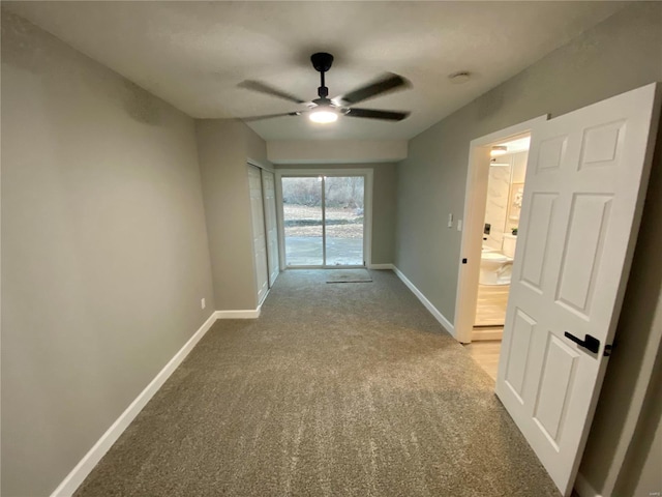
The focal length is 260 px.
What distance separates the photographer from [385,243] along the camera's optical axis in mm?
5398

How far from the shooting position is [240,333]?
3020 millimetres

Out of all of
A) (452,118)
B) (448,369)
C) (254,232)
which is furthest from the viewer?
(254,232)

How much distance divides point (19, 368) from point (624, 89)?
9.88 feet

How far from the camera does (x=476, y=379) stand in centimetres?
224

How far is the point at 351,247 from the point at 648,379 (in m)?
4.86

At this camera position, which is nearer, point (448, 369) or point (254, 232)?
point (448, 369)

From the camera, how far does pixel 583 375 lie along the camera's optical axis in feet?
4.13

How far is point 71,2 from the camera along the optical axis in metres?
1.10

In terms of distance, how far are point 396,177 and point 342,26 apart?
4007 millimetres

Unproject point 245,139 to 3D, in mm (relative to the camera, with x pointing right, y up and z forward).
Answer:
(-992, 1269, 3039)

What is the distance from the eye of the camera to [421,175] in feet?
12.4

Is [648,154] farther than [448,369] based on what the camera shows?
No

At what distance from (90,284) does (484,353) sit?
328 cm

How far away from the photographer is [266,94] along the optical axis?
2.17m

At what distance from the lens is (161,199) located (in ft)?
7.40

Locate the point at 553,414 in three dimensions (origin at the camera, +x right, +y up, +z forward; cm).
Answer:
(124, -92, 145)

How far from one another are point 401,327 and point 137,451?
101 inches

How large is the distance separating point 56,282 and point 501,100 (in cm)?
311

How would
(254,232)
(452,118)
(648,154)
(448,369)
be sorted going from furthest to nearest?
1. (254,232)
2. (452,118)
3. (448,369)
4. (648,154)

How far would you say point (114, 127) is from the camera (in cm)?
174

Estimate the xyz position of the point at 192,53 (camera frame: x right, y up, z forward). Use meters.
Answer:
(-0.80, 1.13, 1.51)

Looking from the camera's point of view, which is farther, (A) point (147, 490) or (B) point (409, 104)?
(B) point (409, 104)
